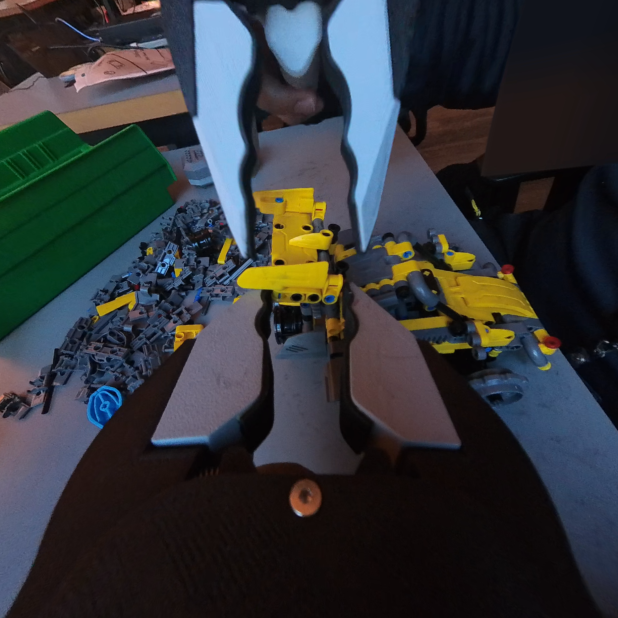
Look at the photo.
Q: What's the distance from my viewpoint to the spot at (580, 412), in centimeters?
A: 17.6
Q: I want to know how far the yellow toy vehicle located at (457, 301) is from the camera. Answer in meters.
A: 0.173
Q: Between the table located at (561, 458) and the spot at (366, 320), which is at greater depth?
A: table located at (561, 458)
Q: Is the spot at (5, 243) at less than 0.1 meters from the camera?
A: no
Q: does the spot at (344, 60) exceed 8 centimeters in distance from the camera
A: yes
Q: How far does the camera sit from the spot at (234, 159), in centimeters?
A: 12.3
